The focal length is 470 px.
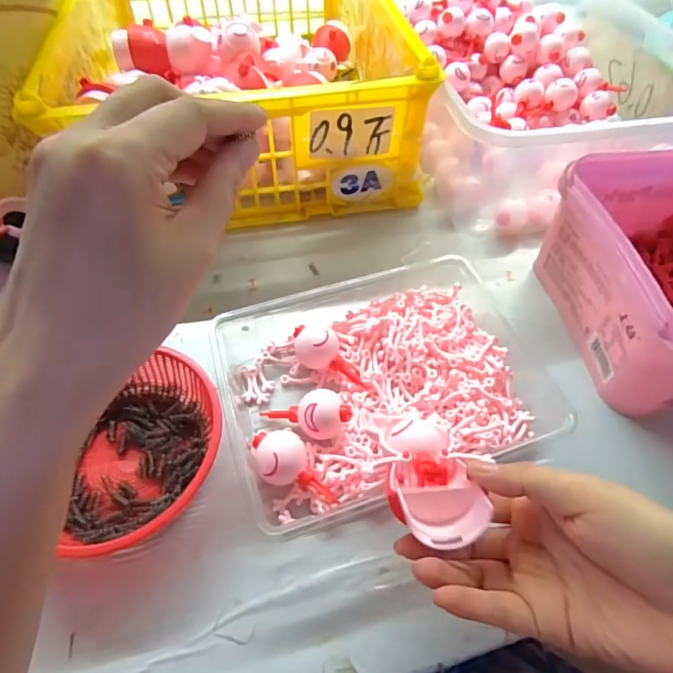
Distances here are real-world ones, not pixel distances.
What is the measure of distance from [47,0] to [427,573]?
1.855 ft

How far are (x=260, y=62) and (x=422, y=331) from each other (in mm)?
337

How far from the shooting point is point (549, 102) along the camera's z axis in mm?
531

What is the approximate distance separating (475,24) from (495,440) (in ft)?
1.716

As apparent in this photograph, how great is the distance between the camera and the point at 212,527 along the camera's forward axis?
1.055ft

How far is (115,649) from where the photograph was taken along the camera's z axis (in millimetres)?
288

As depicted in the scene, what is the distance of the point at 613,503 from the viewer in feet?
0.693

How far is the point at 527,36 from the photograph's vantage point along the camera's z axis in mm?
554

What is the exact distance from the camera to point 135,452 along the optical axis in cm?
34.4

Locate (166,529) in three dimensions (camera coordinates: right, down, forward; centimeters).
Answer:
(-11.1, 12.5, 31.8)

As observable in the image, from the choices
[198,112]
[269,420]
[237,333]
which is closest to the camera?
[198,112]

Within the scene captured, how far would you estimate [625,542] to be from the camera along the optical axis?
0.207 m

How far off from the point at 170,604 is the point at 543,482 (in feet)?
0.762

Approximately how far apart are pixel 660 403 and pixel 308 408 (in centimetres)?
25.1

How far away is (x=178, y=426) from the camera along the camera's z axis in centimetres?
35.0

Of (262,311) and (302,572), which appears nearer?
(302,572)

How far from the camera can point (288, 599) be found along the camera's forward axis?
0.986 feet

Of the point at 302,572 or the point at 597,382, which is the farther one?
the point at 597,382

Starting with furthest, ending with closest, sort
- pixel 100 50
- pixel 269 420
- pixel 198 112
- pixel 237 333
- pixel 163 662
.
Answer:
pixel 100 50 > pixel 237 333 > pixel 269 420 > pixel 163 662 > pixel 198 112

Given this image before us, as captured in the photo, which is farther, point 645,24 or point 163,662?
point 645,24

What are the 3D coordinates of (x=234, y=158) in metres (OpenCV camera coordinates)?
(-0.044, -0.076, 0.195)

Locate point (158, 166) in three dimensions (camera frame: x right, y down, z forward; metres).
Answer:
(-0.060, -0.058, 0.155)

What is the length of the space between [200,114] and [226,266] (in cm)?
29.5
